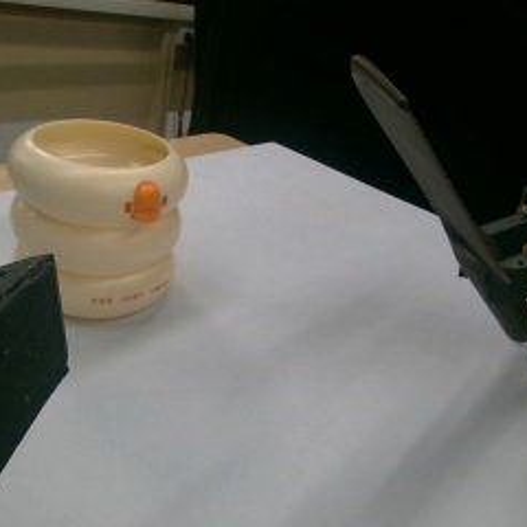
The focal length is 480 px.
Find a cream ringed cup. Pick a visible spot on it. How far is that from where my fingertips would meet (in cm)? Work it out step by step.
Where the fingertips would meet: at (290, 272), depth ~ 11.2 cm
Cream ringed cup: at (95, 214), depth ~ 25.4 cm
Forward = object depth - fingertip depth = 25.4 - 11.2 = 14.2 cm
Right of the fingertips ~ -9.1 cm
Down from the fingertips ~ -2.9 cm
Total distance = sqrt(forward**2 + right**2 + down**2) = sqrt(14.2**2 + (-9.1)**2 + (-2.9)**2) = 17.1 cm
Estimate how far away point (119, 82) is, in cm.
175.8
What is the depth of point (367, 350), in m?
0.330
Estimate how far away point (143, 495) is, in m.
0.213
